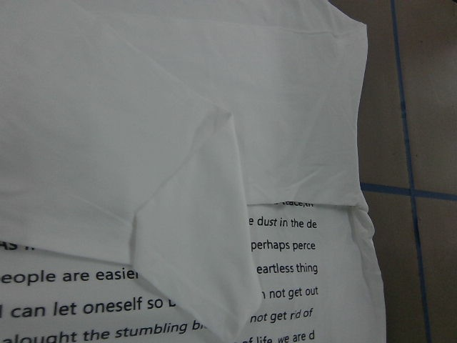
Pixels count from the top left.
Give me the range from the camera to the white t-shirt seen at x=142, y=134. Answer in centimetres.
27.6 centimeters
